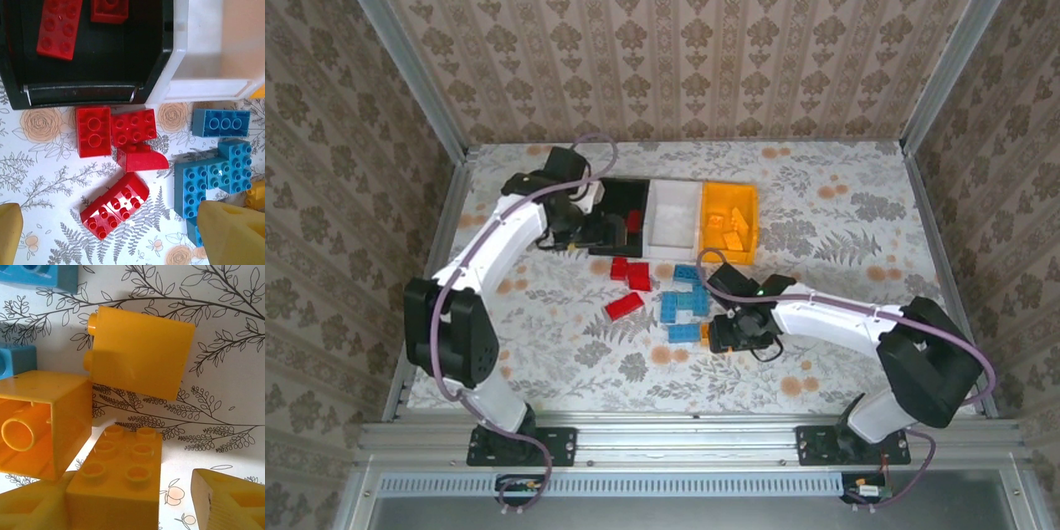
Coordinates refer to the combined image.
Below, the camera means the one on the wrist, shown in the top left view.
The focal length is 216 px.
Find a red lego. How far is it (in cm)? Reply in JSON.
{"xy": [109, 10], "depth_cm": 19.4}
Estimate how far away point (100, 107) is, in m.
0.205
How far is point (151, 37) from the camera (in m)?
0.163
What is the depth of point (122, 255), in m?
0.265
